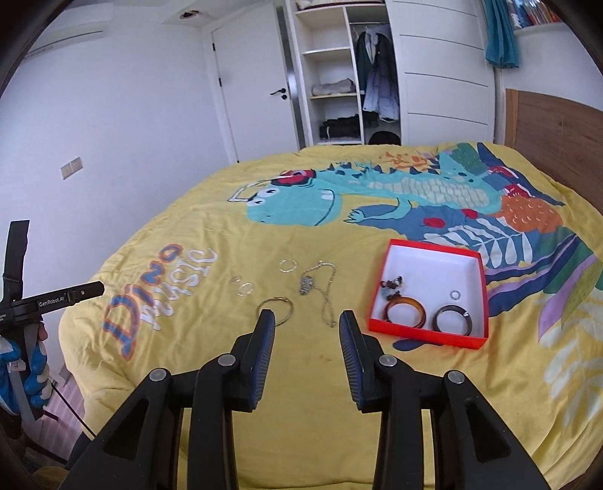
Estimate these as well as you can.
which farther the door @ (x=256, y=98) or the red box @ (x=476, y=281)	the door
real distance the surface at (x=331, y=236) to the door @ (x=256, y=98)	2.026 m
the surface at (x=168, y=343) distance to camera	0.373 m
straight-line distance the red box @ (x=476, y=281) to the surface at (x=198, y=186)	1.325 m
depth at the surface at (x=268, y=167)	1.150 m
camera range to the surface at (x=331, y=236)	0.573 m
